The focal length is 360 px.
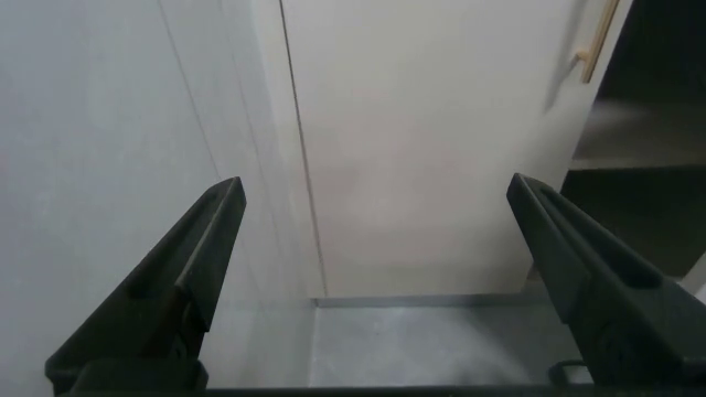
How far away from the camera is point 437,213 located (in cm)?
59.1

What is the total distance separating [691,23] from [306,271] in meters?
0.649

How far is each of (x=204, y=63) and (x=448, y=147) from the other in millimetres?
351

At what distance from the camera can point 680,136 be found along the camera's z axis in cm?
54.3

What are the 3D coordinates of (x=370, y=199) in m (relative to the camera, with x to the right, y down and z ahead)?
(0.029, -0.004, 0.569)

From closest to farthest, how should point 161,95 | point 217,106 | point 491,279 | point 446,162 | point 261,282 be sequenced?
1. point 161,95
2. point 217,106
3. point 261,282
4. point 446,162
5. point 491,279

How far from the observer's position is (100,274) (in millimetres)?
159

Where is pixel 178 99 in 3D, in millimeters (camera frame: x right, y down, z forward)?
(-107, -63, 219)

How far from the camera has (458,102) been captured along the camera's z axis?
464 mm

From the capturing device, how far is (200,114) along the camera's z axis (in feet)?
0.815

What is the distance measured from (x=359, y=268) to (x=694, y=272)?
66.7 centimetres

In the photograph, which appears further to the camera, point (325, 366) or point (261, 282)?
point (325, 366)

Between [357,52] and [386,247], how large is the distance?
343mm

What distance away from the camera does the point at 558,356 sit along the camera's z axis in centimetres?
72.3

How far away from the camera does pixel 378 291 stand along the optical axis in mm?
719

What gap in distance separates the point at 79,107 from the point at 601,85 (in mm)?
572

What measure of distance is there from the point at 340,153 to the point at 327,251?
20.9cm

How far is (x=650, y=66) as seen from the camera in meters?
0.465

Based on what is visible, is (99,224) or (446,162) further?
(446,162)

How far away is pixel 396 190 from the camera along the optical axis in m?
0.558

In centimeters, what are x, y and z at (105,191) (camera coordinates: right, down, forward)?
(-11.2, -0.5, 16.1)

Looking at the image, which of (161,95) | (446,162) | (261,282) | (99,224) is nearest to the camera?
(99,224)

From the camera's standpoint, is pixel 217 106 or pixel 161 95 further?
pixel 217 106
